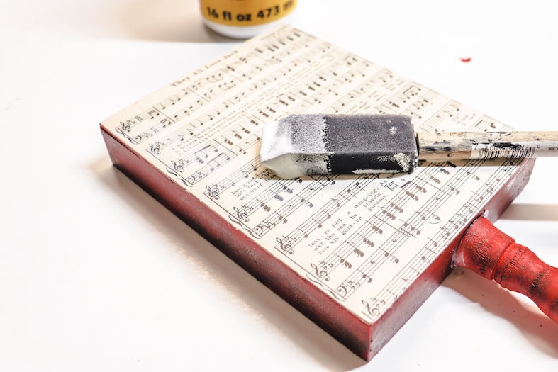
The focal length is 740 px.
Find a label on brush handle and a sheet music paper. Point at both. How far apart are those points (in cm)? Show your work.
Label on brush handle: at (532, 149), depth: about 36.5 cm
Sheet music paper: at (326, 207), depth: about 35.1 cm
Gap across the image: about 10.5 cm
Depth gap = 36.5 - 35.1 = 1.4 cm
Distance = sqrt(gap across the image^2 + depth gap^2) = sqrt(10.5^2 + 1.4^2) = 10.6 cm
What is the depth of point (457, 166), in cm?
37.1
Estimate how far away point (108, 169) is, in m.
0.412
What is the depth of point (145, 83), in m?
0.480
